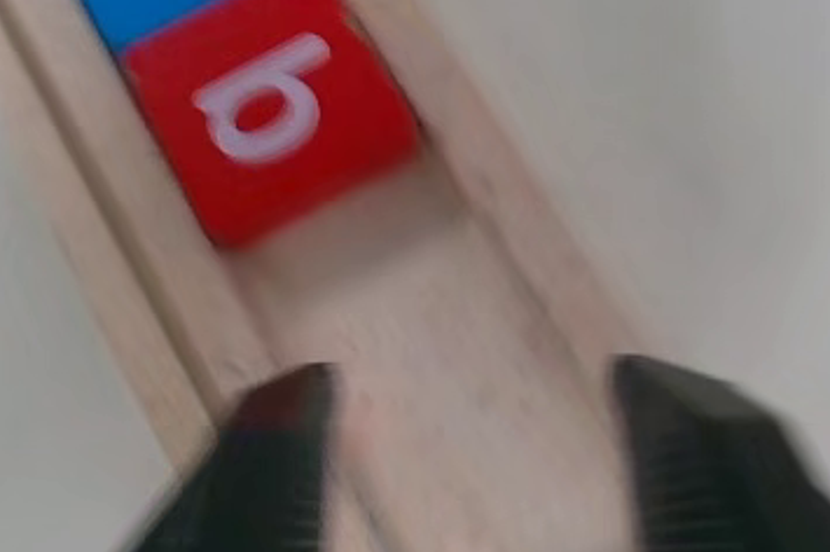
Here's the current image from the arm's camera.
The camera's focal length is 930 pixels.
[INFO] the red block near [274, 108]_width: 3 cm
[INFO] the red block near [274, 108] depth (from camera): 13 cm
